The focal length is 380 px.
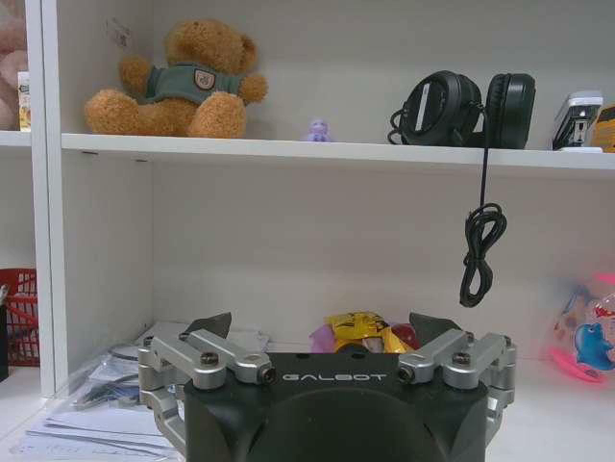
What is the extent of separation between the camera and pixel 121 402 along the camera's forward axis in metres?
0.464

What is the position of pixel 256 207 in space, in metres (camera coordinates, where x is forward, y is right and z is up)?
(0.687, -0.085, 0.048)

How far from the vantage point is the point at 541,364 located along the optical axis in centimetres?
66.5

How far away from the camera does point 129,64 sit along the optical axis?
0.570 meters

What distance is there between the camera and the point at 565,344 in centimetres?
64.9

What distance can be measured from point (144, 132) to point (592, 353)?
739 millimetres

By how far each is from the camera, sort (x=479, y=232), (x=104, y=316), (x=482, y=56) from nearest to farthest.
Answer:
1. (x=479, y=232)
2. (x=104, y=316)
3. (x=482, y=56)

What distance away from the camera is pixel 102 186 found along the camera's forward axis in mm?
546

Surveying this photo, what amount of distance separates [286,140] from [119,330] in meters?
0.426

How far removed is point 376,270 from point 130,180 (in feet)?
1.480

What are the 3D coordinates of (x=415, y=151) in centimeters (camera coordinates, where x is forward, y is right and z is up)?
(42.8, 12.8, 9.4)

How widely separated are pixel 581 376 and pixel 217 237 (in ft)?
2.150

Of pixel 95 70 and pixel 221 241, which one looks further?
pixel 221 241

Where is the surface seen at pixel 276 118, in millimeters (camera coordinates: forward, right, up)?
(668, -47, 204)

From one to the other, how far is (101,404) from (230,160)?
0.352m

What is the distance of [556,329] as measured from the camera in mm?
661

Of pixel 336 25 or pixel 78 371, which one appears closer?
pixel 78 371

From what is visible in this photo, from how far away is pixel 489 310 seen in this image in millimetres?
678

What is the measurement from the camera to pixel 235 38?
1.948ft

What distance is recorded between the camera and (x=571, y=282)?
2.162 ft

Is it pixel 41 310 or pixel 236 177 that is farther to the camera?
pixel 236 177

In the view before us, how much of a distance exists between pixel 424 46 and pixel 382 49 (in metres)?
0.069

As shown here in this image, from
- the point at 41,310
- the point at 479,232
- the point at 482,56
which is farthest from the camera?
the point at 482,56
